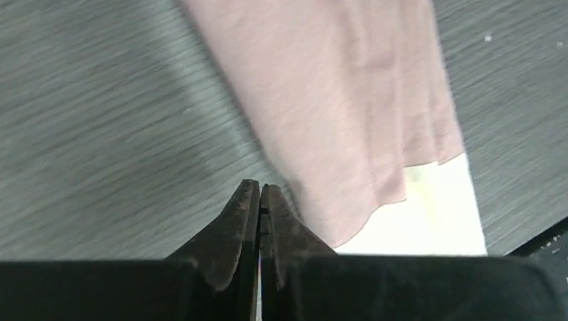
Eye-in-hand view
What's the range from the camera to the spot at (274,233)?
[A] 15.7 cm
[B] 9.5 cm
B
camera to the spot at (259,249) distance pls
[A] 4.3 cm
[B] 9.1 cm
B
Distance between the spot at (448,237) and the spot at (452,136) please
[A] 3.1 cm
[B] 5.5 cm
B
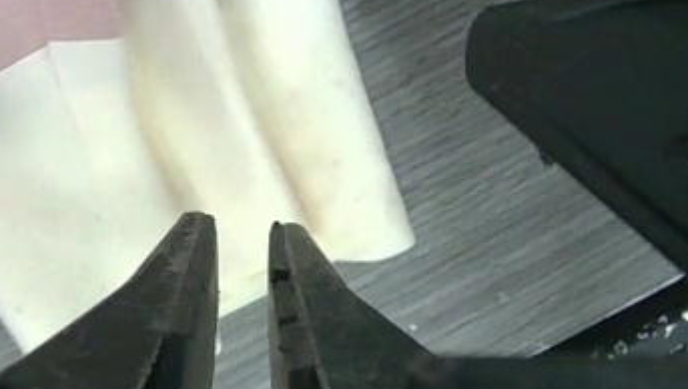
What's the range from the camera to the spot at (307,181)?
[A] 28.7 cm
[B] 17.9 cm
B
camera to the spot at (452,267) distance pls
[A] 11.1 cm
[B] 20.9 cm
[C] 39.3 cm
B
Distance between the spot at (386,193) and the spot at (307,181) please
1.9 cm
